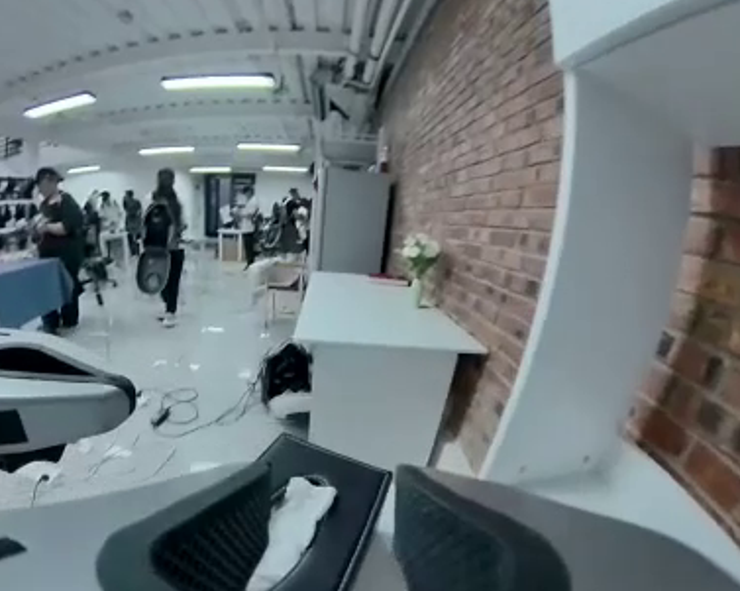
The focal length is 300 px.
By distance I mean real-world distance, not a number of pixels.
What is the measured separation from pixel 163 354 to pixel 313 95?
3220 millimetres

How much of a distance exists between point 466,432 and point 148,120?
17.050ft

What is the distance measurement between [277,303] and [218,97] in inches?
117.06

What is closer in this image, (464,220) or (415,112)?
(464,220)

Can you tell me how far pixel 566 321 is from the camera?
0.294 m

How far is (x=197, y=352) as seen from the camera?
1.999 metres

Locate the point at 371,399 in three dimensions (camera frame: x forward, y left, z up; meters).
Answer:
(0.907, -0.011, -0.330)

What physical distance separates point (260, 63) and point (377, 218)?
229.5 centimetres

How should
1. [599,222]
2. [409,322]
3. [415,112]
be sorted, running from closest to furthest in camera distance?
[599,222] < [409,322] < [415,112]

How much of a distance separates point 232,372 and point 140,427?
744 mm

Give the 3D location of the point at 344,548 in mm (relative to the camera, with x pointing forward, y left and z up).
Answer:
(166, 13, -177)

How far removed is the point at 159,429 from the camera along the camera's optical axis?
118.1 cm

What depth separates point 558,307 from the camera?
288 mm

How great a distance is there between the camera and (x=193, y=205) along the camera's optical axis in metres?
3.741

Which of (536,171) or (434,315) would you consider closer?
(536,171)

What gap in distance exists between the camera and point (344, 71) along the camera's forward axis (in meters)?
2.424

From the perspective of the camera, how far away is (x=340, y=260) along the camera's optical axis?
2294 millimetres

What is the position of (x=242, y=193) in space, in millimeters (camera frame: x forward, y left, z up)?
(3826, 1754, 1465)

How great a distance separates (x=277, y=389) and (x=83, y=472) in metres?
1.087

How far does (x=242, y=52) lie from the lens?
7.111ft

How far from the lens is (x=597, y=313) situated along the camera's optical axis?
11.72 inches

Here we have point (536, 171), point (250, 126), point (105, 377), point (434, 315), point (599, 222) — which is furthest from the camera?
point (250, 126)

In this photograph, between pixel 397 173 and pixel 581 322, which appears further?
pixel 397 173
